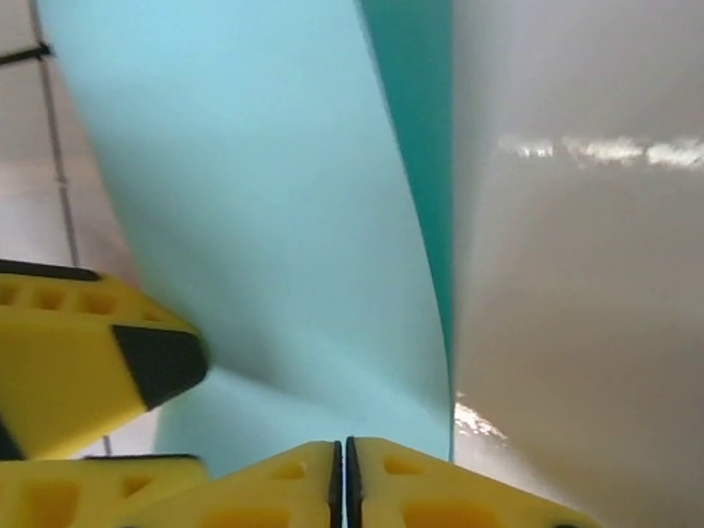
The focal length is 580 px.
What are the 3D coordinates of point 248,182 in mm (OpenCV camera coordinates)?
(-23, -18, 125)

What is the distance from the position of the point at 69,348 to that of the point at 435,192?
100 millimetres

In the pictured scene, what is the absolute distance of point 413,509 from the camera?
0.229 feet

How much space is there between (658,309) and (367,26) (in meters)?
0.061

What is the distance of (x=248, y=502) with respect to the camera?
0.229 ft

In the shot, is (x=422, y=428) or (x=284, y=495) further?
(x=422, y=428)

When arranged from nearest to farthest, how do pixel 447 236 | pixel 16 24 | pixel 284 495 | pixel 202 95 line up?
pixel 284 495
pixel 447 236
pixel 202 95
pixel 16 24

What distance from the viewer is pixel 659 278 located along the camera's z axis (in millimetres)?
74

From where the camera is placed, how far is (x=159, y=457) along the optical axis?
108 mm

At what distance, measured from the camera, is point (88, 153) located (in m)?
0.170

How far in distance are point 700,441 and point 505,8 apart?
0.206ft

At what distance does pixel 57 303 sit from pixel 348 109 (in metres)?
0.097

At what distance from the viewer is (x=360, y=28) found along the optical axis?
9.4 centimetres

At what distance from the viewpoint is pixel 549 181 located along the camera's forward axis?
0.264 ft

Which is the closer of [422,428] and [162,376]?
[422,428]

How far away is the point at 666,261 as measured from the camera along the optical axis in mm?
73

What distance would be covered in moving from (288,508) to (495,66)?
6.5 cm

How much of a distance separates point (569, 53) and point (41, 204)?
0.626 feet

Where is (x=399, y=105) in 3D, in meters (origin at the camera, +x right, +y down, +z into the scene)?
(0.008, -0.026, 0.094)

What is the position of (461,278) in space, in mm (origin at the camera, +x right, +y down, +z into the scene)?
(18, 2, 94)

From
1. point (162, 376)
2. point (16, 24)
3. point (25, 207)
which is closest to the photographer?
point (162, 376)

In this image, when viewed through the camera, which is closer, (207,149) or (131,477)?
(131,477)

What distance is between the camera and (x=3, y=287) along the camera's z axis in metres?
0.143
